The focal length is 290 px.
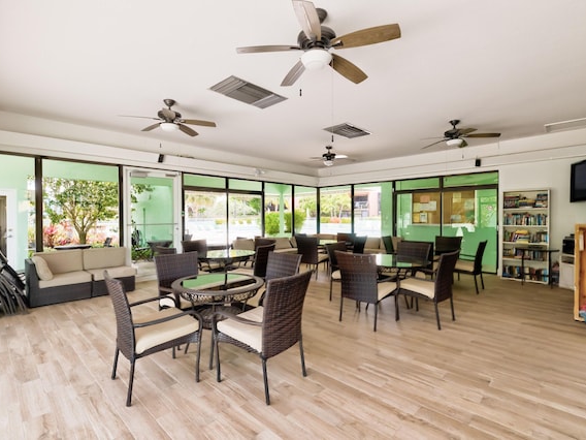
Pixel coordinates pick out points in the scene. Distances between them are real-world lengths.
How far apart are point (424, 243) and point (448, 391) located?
3022 millimetres

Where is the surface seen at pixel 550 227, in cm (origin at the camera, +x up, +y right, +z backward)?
(-16, 521, -607)

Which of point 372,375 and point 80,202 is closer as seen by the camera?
point 372,375

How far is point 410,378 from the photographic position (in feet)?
7.95

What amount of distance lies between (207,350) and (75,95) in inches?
147

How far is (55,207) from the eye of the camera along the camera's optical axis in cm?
530

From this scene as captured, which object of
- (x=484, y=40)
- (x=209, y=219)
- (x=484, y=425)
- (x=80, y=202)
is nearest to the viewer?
(x=484, y=425)

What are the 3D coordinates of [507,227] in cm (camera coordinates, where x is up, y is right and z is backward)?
(-17, 472, -658)

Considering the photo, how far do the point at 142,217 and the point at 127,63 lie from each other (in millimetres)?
3860

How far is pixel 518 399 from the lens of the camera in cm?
216

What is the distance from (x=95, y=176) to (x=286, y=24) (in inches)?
198

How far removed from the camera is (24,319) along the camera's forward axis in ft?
12.5

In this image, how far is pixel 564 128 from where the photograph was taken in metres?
5.56

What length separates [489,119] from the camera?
195 inches

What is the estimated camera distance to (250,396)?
2.18m

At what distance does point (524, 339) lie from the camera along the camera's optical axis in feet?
10.5

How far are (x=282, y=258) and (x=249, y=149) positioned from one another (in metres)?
4.60

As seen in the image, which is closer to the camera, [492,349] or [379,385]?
[379,385]

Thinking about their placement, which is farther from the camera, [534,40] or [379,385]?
[534,40]

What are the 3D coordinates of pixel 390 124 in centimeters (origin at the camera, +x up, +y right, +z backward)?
(169, 172, -524)

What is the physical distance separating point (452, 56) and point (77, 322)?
5.31m

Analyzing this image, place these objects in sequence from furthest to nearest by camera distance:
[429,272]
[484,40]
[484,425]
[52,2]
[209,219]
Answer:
[209,219] > [429,272] > [484,40] > [52,2] > [484,425]

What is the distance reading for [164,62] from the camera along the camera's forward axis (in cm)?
310
